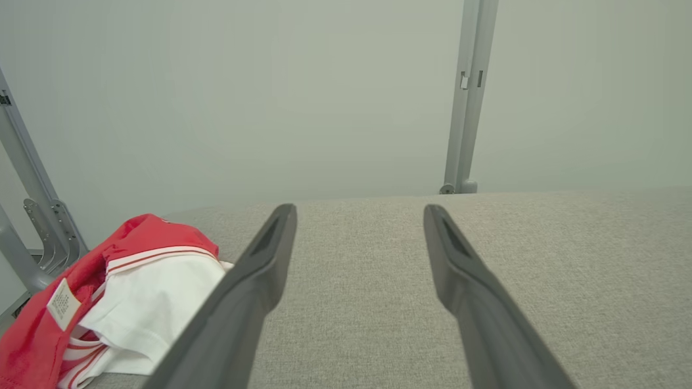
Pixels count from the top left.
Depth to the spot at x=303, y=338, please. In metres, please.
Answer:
Approx. 0.257 metres.
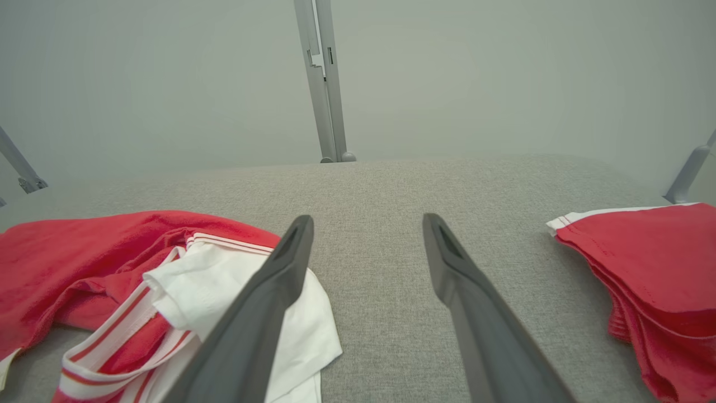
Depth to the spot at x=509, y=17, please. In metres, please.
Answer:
Approx. 0.556 metres.
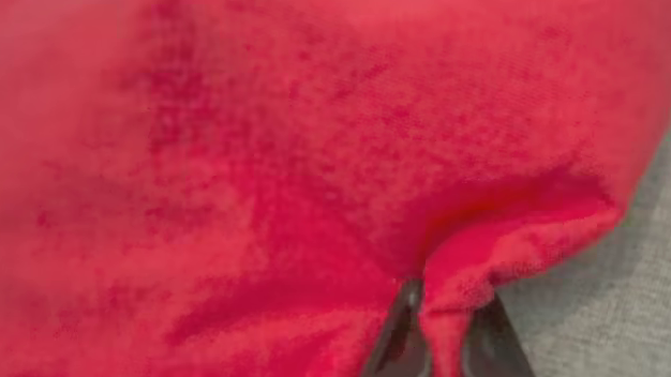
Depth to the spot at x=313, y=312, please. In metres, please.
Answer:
Approx. 0.094 metres.
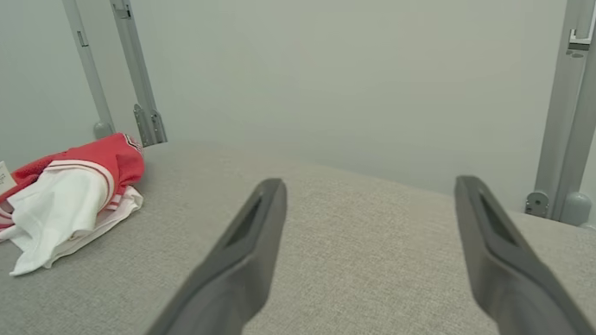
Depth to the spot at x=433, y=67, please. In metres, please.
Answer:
Approx. 0.679 metres.
